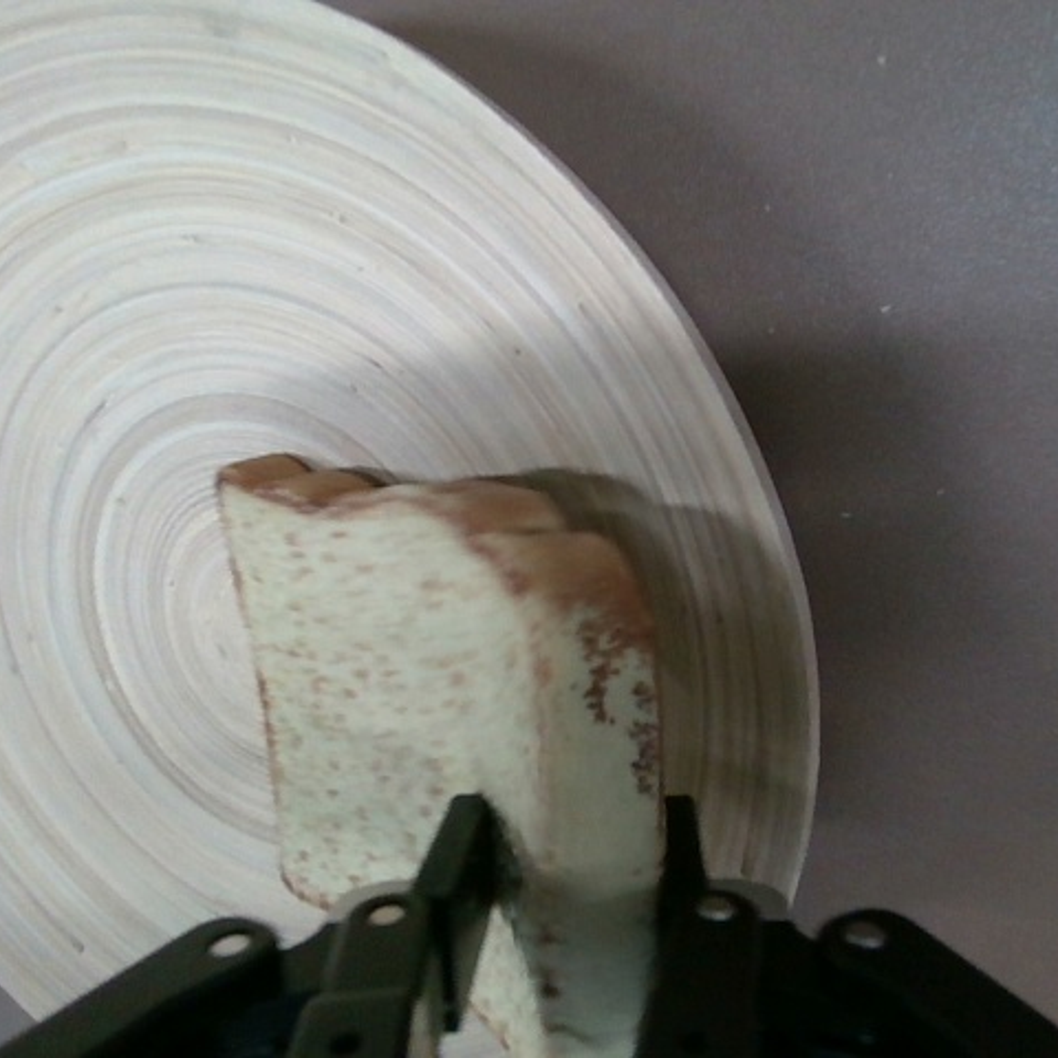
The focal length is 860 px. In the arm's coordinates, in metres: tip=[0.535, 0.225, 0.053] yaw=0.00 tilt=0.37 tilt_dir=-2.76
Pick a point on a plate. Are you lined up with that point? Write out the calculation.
Plate: at (93, 331)
Where the gripper would land: (568, 842)
Offset right in the picture ≈ -0.140 m
Offset up in the picture ≈ 0.095 m
Picture right, in the arm's axes = (cos(yaw), sin(yaw)) = (cos(0.00), sin(0.00)) = (1.000, 0.000)
Picture up, in the arm's axes = (-sin(yaw), cos(yaw)) = (0.000, 1.000)
Move = offset right × picture right + offset up × picture up = -0.140 × (1.000, 0.000) + 0.095 × (0.000, 1.000) = (-0.140, 0.095) m
Goal = tip + move = (0.535, 0.225) + (-0.140, 0.095) = (0.395, 0.320) m
Distance to move = √((-0.140)² + 0.095²) = 0.169 m
Lined up (within 0.02 m)? 0.169 ≥ 0.02, so no
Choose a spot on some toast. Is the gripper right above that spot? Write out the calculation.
Toast: at (446, 664)
Where the gripper would land: (568, 842)
Offset right in the picture ≈ -0.018 m
Offset up in the picture ≈ 0.038 m
Picture right, in the arm's axes = (cos(yaw), sin(yaw)) = (cos(0.00), sin(0.00)) = (1.000, 0.000)
Picture up, in the arm's axes = (-sin(yaw), cos(yaw)) = (0.000, 1.000)
Move = offset right × picture right + offset up × picture up = -0.018 × (1.000, 0.000) + 0.038 × (0.000, 1.000) = (-0.018, 0.038) m
Goal = tip + move = (0.535, 0.225) + (-0.018, 0.038) = (0.517, 0.263) m
Distance to move = √((-0.018)² + 0.038²) = 0.042 m
Lined up (within 0.02 m)? 0.042 ≥ 0.02, so no
